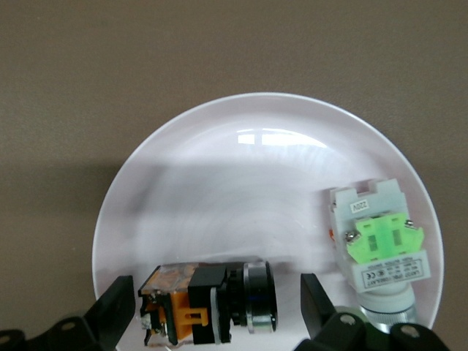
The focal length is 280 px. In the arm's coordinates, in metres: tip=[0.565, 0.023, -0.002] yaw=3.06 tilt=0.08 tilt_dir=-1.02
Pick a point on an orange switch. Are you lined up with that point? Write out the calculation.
Orange switch: at (205, 303)
Where the gripper would land: (216, 279)
Error right in the picture ≈ -0.002 m
Error up in the picture ≈ 0.002 m
Picture right, in the arm's axes = (cos(yaw), sin(yaw)) = (cos(3.06), sin(3.06)) = (-0.997, 0.082)
Picture up, in the arm's axes = (-sin(yaw), cos(yaw)) = (-0.082, -0.997)
Move = error right × picture right + error up × picture up = -0.002 × (-0.997, 0.082) + 0.002 × (-0.082, -0.997) = (0.002, -0.002) m
Target = tip + move = (0.565, 0.023) + (0.002, -0.002) = (0.567, 0.021) m
Distance to move = √(0.002² + (-0.002)²) = 0.003 m
Lined up (within 0.02 m)? 0.003 < 0.02, so yes
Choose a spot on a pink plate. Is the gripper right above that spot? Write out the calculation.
Pink plate: at (241, 175)
Where the gripper would land: (216, 279)
Error right in the picture ≈ 0.015 m
Error up in the picture ≈ 0.060 m
Picture right, in the arm's axes = (cos(yaw), sin(yaw)) = (cos(3.06), sin(3.06)) = (-0.997, 0.082)
Picture up, in the arm's axes = (-sin(yaw), cos(yaw)) = (-0.082, -0.997)
Move = error right × picture right + error up × picture up = 0.015 × (-0.997, 0.082) + 0.060 × (-0.082, -0.997) = (-0.020, -0.059) m
Target = tip + move = (0.565, 0.023) + (-0.020, -0.059) = (0.545, -0.036) m
Distance to move = √((-0.020)² + (-0.059)²) = 0.062 m
Lined up (within 0.02 m)? 0.062 ≥ 0.02, so no
